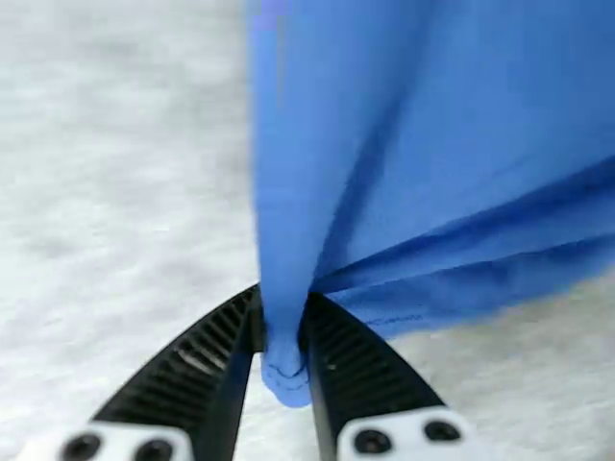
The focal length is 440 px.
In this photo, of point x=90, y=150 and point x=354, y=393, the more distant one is point x=90, y=150.
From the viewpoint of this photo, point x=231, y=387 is 9.6 cm away.
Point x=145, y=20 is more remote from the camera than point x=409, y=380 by 3.5 cm.
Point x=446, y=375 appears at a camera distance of 18.8 cm.
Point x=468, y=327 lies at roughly 17.5 cm from the camera.
